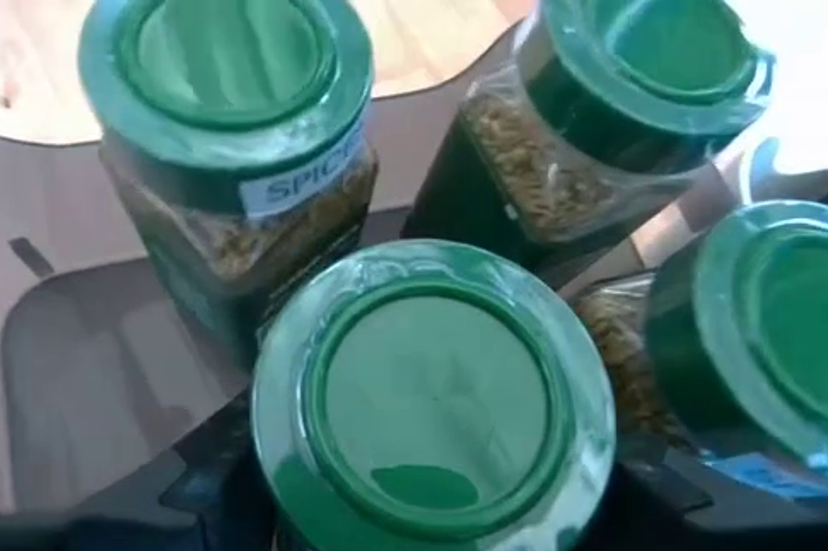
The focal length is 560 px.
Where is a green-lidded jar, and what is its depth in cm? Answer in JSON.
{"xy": [434, 411], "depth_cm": 6.9}
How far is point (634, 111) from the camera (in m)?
0.094
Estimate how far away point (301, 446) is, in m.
0.067
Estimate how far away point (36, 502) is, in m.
0.159
